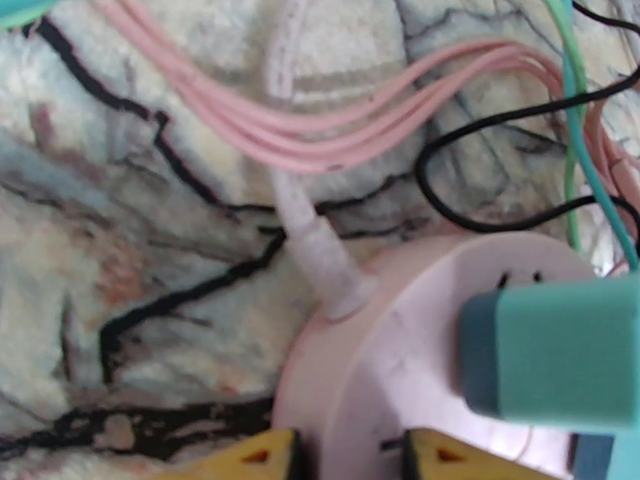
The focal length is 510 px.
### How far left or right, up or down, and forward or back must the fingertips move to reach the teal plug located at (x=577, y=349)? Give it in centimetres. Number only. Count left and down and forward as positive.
[-4.1, -2.9, -0.9]

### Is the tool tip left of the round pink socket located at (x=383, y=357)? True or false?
True

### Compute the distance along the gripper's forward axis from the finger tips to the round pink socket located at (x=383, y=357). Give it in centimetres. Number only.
0.6

